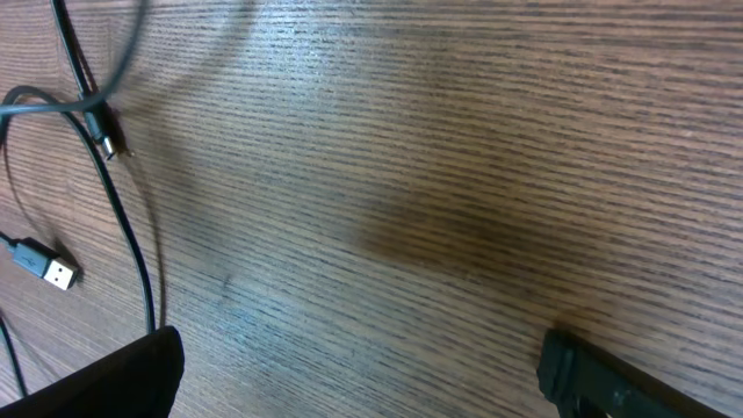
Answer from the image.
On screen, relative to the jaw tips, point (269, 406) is lower.
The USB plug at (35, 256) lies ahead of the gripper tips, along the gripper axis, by 84 millimeters.
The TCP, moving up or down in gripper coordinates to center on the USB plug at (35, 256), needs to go 26 millimeters down.
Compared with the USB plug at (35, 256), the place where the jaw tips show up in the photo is lower.
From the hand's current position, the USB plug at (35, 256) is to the left.
